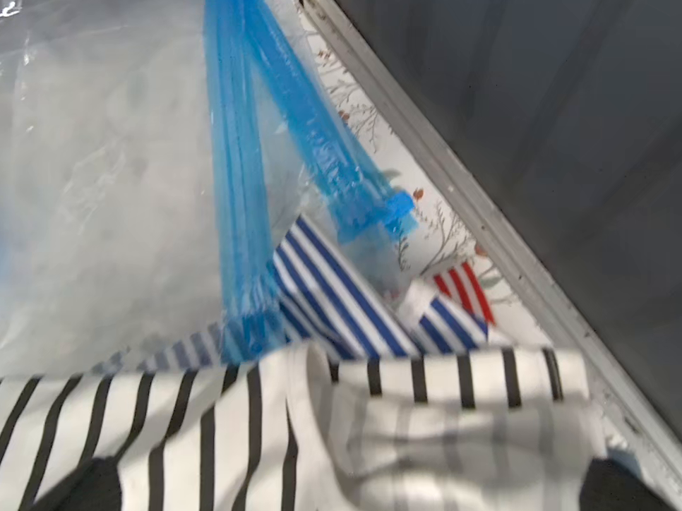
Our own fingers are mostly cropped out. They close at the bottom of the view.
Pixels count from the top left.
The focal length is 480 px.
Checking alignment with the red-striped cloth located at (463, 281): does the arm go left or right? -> right
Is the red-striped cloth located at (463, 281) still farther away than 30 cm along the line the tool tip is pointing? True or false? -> False
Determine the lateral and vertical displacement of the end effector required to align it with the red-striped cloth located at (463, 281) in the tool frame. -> 6.3 cm to the right / 7.1 cm down
